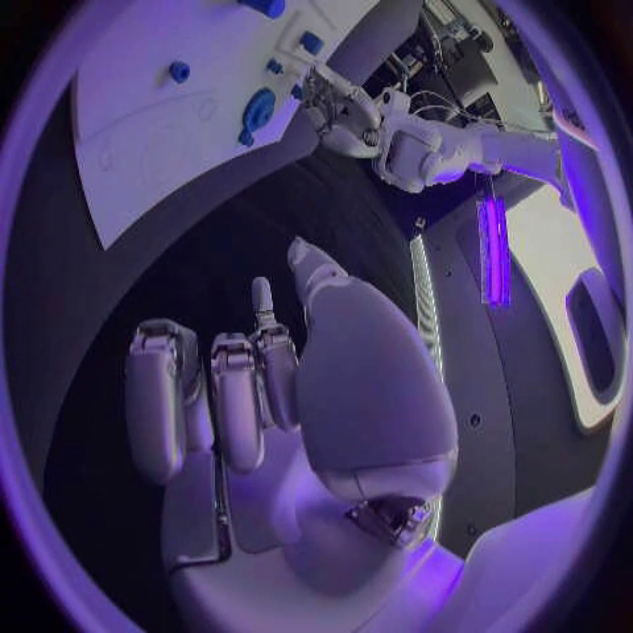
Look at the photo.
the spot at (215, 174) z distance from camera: 245 millimeters
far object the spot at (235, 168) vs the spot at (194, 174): The spot at (235, 168)
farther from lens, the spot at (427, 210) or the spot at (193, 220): The spot at (427, 210)
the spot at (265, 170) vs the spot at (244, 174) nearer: The spot at (244, 174)
